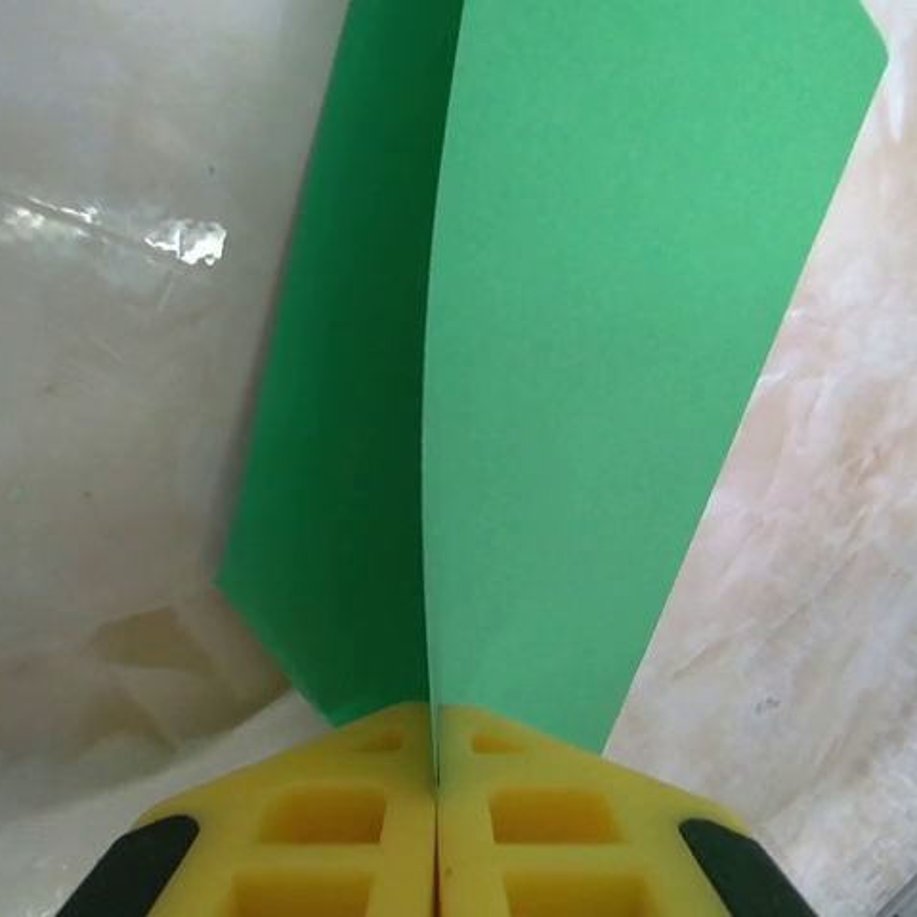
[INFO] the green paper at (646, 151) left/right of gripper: Right.
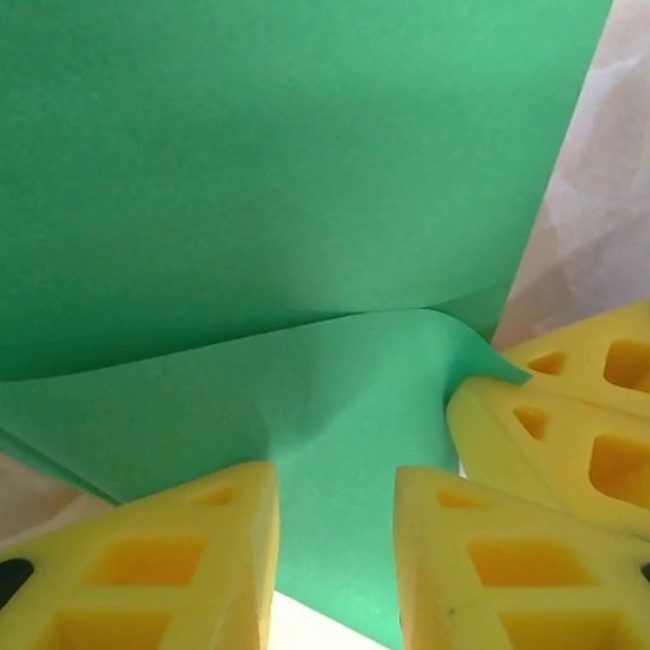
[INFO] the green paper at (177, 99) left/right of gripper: Left.
